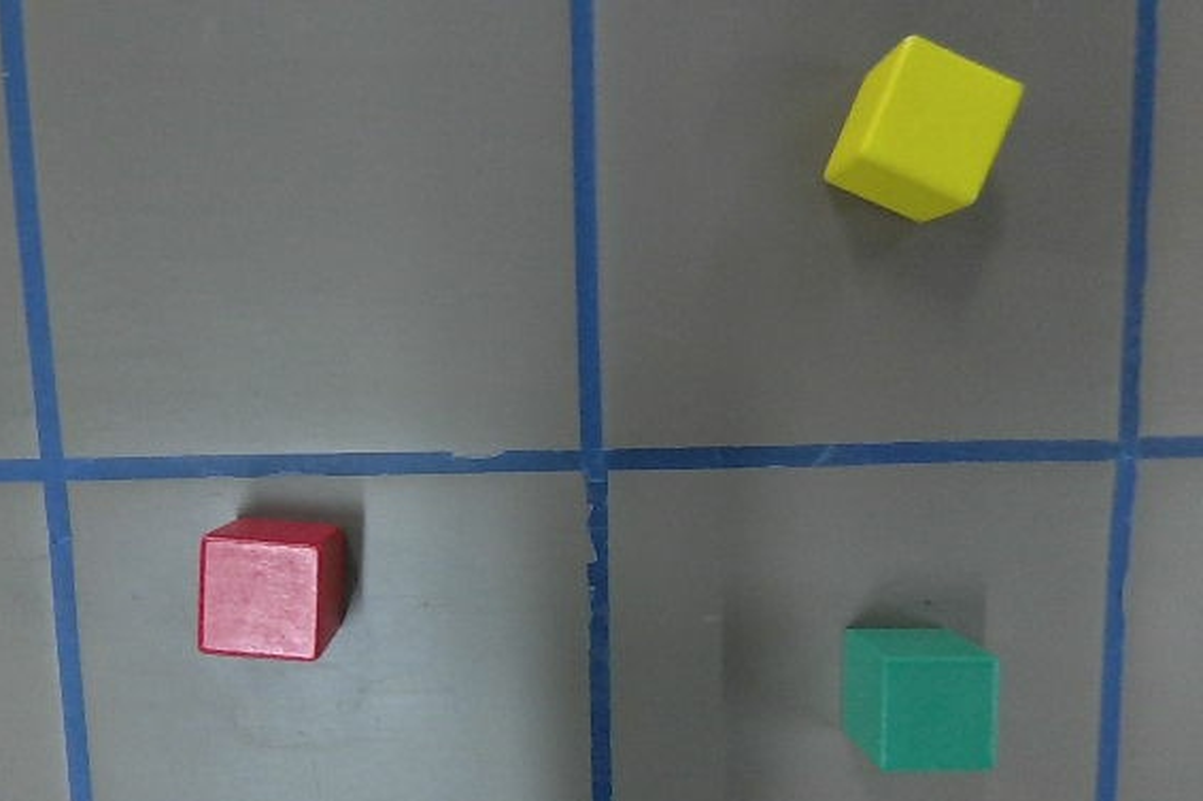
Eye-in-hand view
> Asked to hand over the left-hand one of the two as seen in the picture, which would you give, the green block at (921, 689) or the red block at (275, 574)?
The red block
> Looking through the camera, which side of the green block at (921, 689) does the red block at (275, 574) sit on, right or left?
Left
